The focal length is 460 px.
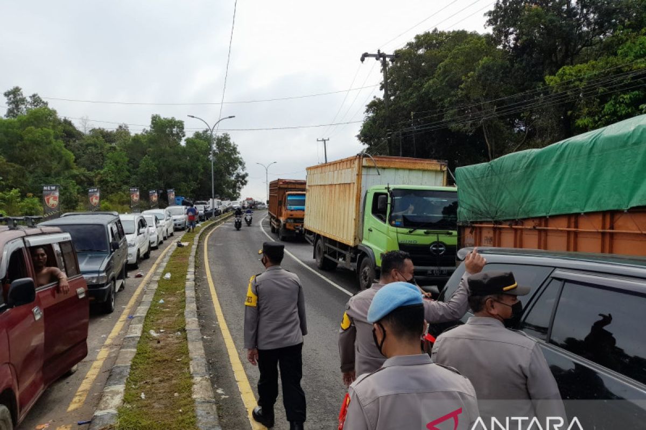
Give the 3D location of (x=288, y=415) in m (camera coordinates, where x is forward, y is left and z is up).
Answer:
(4.04, 0.30, -1.76)

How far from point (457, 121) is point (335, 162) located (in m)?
17.8

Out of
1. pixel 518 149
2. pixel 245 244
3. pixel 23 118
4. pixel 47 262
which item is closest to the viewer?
pixel 47 262

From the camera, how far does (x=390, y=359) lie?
1675mm

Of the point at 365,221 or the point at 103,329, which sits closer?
the point at 103,329

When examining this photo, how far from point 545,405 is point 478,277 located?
2.21 ft

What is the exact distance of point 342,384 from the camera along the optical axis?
219 inches

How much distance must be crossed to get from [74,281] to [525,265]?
16.3ft

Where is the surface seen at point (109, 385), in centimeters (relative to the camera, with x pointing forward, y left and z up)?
(514, 238, -189)

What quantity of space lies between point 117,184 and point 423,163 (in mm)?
48794

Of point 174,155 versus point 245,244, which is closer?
point 245,244

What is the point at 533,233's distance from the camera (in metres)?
6.39

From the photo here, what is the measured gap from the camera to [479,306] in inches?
95.1

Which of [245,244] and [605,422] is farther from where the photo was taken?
[245,244]

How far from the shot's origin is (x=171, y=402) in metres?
4.78

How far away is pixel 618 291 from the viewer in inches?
94.2

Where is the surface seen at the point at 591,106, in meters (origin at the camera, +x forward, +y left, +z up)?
(20.12, -11.67, 4.74)

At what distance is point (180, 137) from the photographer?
57.1 m

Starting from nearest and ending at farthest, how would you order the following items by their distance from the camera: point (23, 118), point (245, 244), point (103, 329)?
point (103, 329)
point (245, 244)
point (23, 118)

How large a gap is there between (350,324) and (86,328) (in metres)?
3.86

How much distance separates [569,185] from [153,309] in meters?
7.38

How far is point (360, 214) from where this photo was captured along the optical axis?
11.5m

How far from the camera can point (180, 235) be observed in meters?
27.7
